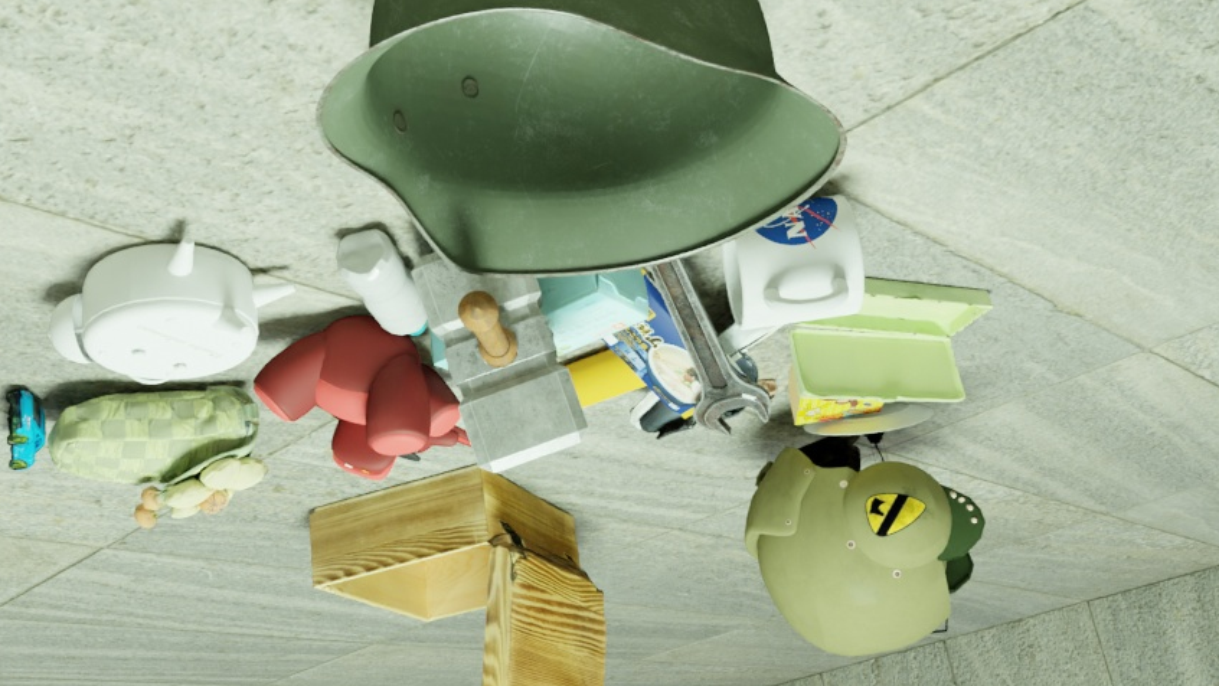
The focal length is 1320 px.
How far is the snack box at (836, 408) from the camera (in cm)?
131.6
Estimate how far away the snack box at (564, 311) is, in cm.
108.0
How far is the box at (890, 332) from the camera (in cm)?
119.2
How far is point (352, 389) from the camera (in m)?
1.071
